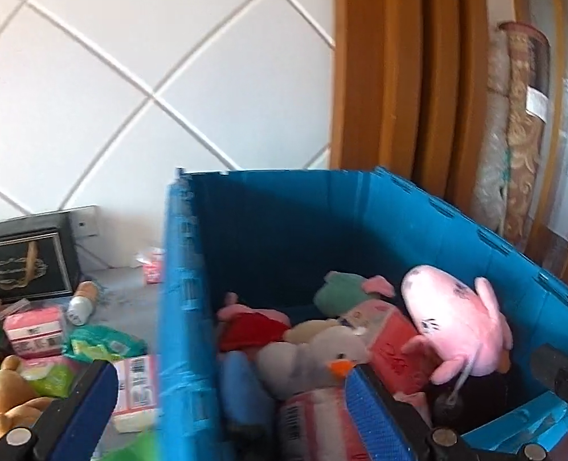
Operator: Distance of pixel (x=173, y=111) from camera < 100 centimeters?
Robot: yep
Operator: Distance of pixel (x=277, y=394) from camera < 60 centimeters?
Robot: yep
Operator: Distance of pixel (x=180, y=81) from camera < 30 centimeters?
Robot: nope
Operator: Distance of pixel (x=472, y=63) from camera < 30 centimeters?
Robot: nope
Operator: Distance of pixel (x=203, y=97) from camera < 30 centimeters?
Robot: nope
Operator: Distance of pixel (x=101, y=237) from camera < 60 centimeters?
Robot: nope
